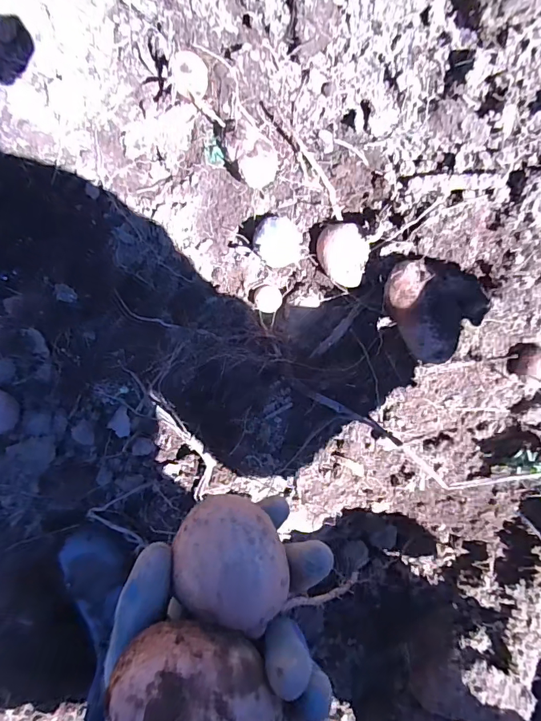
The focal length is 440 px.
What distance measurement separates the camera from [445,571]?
0.589 metres

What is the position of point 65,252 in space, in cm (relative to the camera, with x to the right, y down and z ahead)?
(-20.9, -10.9, 44.7)

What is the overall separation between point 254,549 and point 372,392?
31.4 cm

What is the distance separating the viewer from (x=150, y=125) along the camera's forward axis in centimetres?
43.5

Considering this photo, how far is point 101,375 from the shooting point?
0.443 metres

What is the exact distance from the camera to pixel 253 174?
420mm

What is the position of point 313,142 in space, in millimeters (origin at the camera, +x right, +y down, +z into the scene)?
(42, -215, 433)

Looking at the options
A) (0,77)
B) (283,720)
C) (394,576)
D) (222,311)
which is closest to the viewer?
(283,720)

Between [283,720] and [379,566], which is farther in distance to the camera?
[379,566]

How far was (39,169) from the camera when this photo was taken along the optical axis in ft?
1.377

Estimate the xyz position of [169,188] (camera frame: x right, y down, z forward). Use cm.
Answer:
(-10.5, -17.8, 45.3)

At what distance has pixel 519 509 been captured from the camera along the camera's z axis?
0.554 meters

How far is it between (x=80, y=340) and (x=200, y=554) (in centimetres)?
30.5

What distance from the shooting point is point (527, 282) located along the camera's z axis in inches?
17.98

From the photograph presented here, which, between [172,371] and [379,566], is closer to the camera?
[172,371]

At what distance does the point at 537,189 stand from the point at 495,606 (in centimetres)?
49.6

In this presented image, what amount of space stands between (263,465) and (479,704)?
0.349m

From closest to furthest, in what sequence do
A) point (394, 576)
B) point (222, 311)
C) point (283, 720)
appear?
point (283, 720)
point (222, 311)
point (394, 576)

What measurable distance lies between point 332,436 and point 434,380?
130 mm

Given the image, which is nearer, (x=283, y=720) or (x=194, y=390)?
(x=283, y=720)

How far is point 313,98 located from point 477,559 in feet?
1.913

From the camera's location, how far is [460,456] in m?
0.566

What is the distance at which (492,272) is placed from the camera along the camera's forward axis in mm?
450
